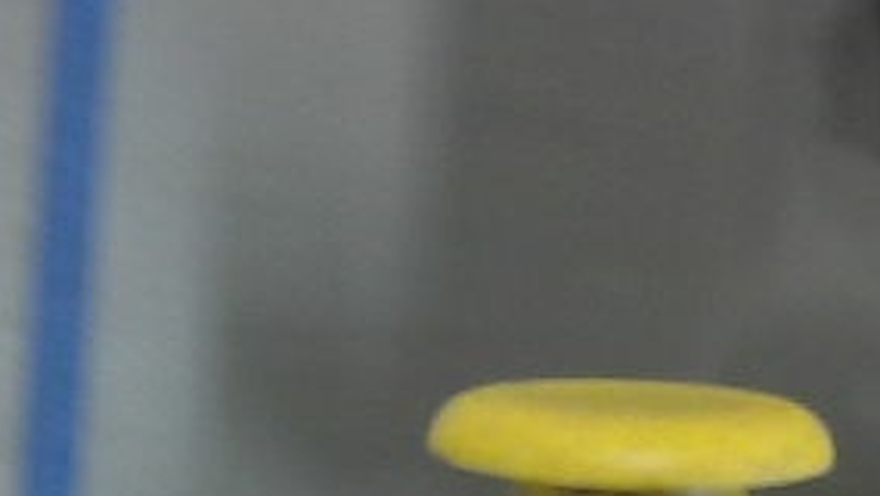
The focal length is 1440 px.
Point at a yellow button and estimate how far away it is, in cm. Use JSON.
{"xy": [562, 435], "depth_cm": 13.2}
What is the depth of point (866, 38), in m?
0.26
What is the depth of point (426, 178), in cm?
25.0
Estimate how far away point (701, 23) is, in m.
0.25
